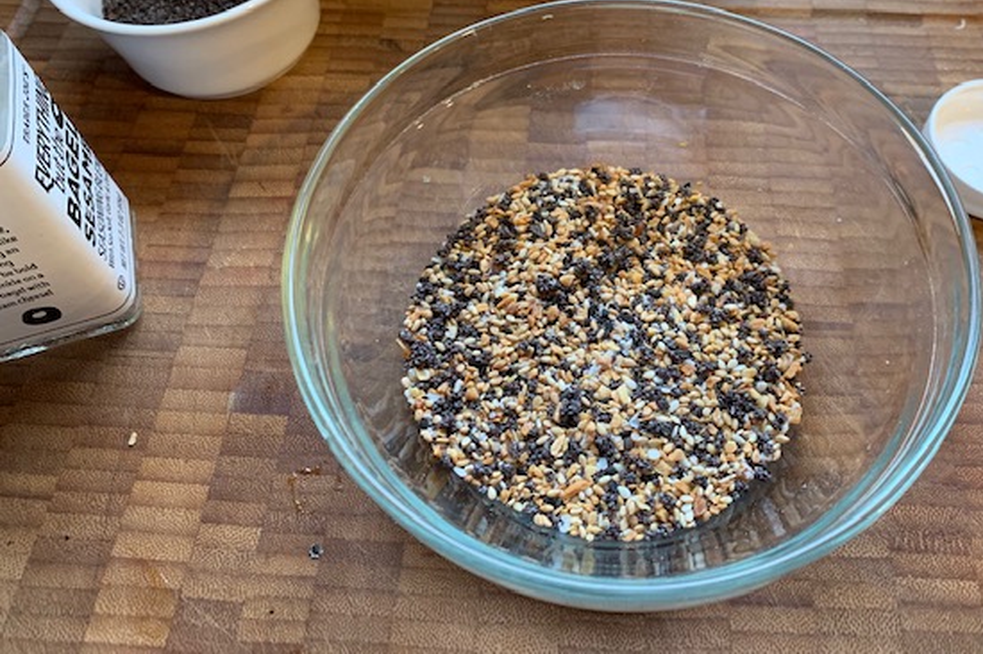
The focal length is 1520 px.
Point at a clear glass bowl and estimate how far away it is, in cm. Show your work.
Pixel: (674, 127)
Edges: (294, 218), (980, 320)
Apparent span = sqrt((980 - 294)^2 + (320 - 218)^2) = 694 px
Real span ≈ 19.6 cm
Depth = focal length * real span / apparent span = 1520 * 19.6 / 694 = 42.9 cm
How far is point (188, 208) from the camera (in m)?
0.437
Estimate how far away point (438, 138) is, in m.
0.451
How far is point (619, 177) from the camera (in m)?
0.449
